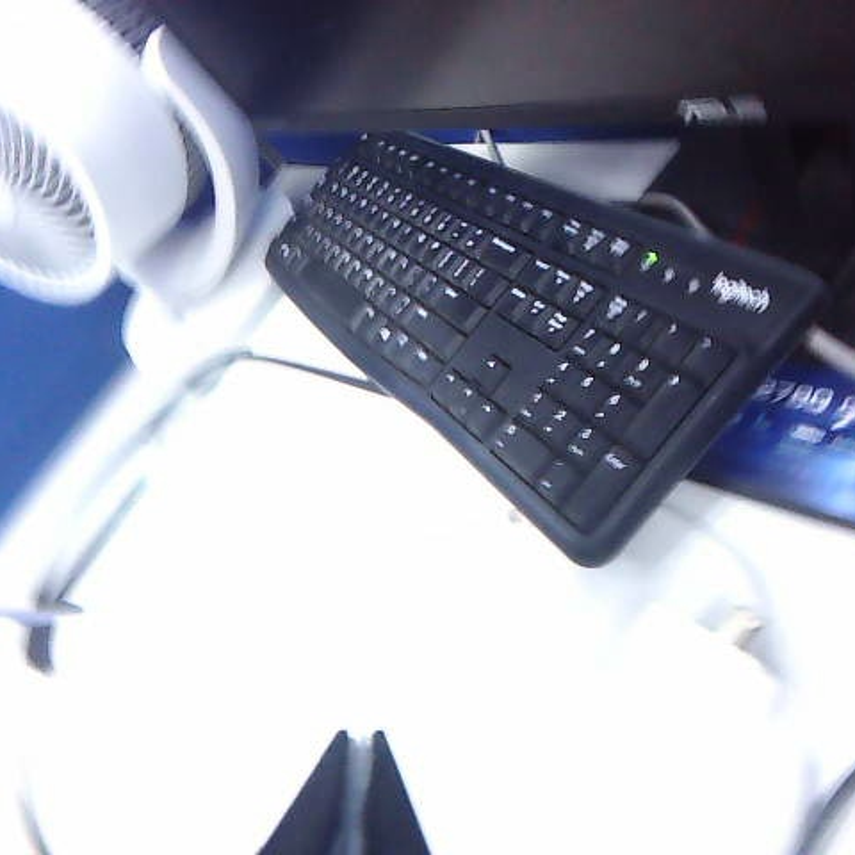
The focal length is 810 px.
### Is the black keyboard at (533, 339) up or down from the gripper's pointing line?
down

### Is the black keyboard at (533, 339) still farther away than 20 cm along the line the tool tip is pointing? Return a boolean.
true

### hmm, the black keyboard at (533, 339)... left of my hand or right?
right

